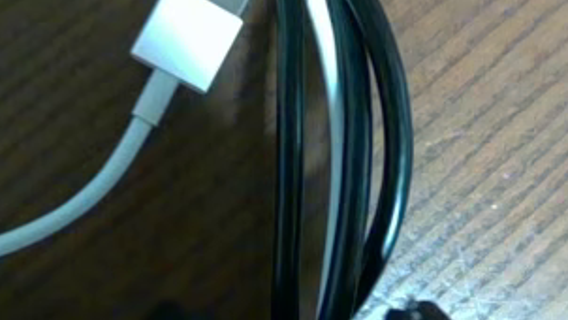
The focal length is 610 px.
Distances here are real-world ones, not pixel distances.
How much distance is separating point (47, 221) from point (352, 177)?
0.160 feet

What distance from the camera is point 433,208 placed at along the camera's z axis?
0.373ft

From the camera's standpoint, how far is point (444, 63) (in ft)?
0.370

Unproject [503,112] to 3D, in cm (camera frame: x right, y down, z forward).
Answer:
(4.2, -0.9, 11.6)

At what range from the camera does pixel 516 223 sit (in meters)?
0.118

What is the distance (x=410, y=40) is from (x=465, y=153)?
24 mm

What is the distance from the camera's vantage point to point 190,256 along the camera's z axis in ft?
0.342

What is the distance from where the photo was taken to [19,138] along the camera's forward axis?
9.7 cm

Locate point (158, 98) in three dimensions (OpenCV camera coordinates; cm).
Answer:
(-2.1, -1.0, 10.1)

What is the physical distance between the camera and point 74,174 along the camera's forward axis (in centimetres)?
9.9

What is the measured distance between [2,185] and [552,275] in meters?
0.101

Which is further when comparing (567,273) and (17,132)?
(567,273)

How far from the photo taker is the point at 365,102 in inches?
4.00

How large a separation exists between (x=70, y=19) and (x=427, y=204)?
0.070 meters

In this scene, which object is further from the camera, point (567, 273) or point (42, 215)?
point (567, 273)

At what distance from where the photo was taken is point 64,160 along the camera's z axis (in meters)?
0.099

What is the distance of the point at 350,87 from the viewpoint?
100 mm

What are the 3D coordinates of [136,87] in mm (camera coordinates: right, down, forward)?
(-24, -12, 101)

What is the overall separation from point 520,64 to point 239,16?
5.5 cm

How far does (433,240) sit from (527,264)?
0.068 feet

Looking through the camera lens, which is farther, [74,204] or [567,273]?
[567,273]
